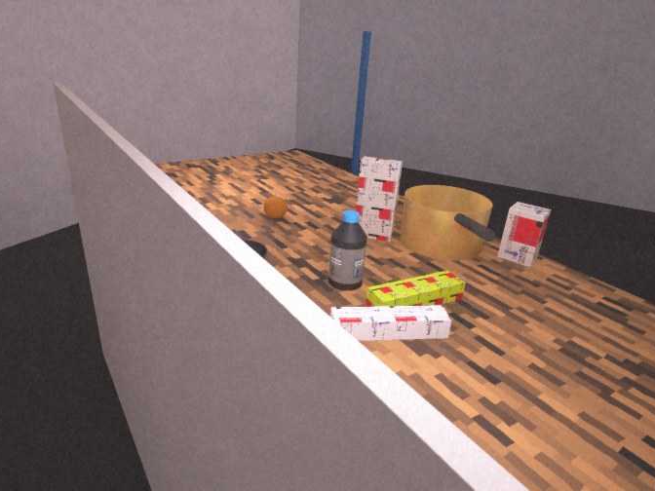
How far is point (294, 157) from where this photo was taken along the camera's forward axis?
1775 mm

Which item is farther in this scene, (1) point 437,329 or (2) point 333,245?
(2) point 333,245

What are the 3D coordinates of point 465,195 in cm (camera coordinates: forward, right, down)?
(112.4, 34.5, -12.6)

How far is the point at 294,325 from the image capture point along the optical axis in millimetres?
301

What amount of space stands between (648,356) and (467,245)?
1.262 ft

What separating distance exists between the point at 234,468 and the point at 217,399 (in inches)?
3.04

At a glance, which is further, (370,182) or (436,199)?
(436,199)

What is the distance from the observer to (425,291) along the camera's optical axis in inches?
31.64

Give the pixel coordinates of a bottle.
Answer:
[347,253]

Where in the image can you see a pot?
(445,227)

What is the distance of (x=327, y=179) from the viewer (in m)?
1.524

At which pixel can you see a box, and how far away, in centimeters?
(523, 233), 99.1 centimeters

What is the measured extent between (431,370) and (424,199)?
1.891 feet

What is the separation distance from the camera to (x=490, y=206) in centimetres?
103.0

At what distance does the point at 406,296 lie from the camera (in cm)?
78.6

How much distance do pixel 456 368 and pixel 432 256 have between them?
0.380m

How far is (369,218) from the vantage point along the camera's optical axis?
1.073 metres

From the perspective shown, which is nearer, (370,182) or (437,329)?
(437,329)

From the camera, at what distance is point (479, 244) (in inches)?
40.39

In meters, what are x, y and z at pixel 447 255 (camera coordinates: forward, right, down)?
(1.007, 0.270, 0.023)
